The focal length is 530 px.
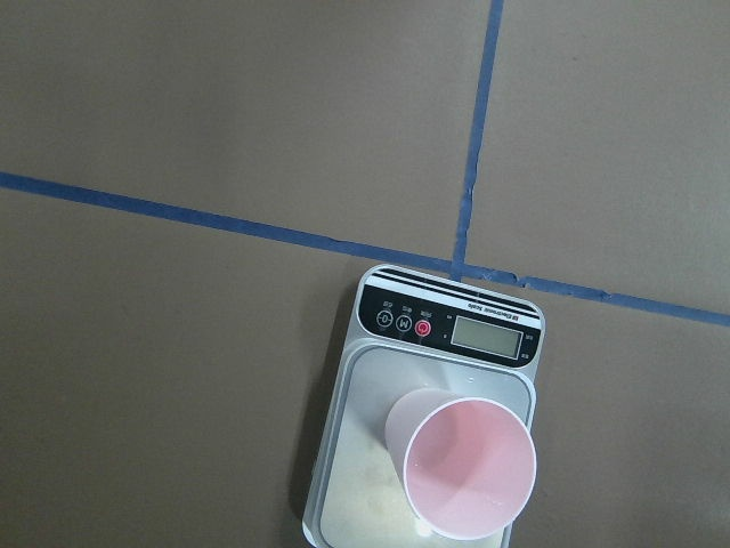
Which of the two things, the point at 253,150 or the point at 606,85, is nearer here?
the point at 253,150

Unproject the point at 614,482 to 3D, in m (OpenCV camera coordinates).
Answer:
(0.205, 0.169, 0.437)

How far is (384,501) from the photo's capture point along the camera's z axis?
36.9 cm

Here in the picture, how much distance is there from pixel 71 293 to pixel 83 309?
0.013m

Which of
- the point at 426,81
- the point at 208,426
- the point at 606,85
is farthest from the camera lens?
the point at 606,85

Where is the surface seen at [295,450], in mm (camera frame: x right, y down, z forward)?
(-51, 126, 388)

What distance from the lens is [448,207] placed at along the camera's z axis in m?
0.411

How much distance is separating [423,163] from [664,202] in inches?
8.38

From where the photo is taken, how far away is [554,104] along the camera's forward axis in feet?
1.404

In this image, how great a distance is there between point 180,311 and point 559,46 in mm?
360

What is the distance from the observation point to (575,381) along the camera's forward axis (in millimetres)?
431

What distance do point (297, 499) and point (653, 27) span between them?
47.7 cm

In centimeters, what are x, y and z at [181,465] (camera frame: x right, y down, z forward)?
(-12.9, 13.2, 37.2)

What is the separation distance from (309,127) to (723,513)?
478 mm

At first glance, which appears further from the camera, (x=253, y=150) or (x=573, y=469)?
(x=573, y=469)

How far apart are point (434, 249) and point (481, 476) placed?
0.166 metres

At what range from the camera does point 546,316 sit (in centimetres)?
42.7

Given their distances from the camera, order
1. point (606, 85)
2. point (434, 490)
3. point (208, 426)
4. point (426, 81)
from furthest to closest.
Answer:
point (606, 85) → point (426, 81) → point (208, 426) → point (434, 490)

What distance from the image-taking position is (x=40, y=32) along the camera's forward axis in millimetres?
355

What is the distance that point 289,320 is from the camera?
38.7 cm

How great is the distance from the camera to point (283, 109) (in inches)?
15.23

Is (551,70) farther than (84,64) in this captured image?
Yes

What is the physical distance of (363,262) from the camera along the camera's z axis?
398mm
